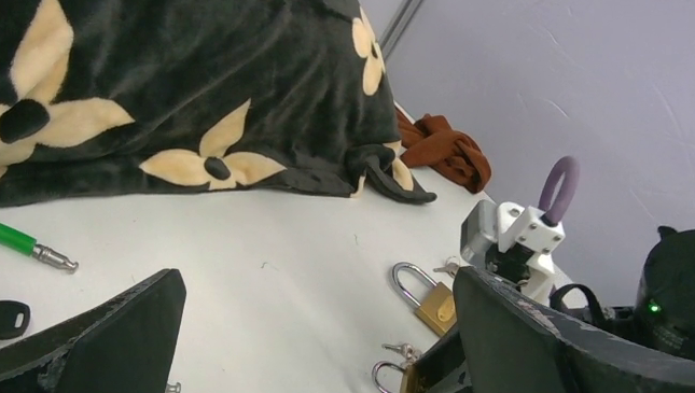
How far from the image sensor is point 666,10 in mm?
706

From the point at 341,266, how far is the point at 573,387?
0.42 m

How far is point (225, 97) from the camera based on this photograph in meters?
0.44

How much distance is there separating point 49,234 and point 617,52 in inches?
31.75

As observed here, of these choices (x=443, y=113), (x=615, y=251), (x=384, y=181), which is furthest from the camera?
(x=443, y=113)

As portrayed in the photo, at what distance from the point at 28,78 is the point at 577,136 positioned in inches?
30.57

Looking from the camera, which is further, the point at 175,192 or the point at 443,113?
the point at 443,113

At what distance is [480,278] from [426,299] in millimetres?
389

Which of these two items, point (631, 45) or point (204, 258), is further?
point (631, 45)

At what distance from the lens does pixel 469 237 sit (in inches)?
10.90

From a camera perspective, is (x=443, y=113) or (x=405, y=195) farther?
(x=443, y=113)

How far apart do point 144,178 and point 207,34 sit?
140mm

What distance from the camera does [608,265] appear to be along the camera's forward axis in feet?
2.58

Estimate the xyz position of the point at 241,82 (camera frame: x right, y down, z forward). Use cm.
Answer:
(-10.1, -10.9, 44.5)

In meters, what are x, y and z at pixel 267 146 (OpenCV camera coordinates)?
(-0.092, -0.056, 0.534)

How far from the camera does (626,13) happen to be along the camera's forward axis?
738mm

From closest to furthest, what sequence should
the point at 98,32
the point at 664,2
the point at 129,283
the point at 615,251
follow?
the point at 98,32
the point at 129,283
the point at 664,2
the point at 615,251

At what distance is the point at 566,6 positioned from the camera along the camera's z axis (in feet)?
2.59

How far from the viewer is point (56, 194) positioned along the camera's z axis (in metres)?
0.37

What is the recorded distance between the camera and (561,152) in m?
0.82

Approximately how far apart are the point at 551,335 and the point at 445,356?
280mm

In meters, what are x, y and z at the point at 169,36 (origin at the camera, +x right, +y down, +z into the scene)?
(-0.143, -0.129, 0.372)

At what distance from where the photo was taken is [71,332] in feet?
0.29
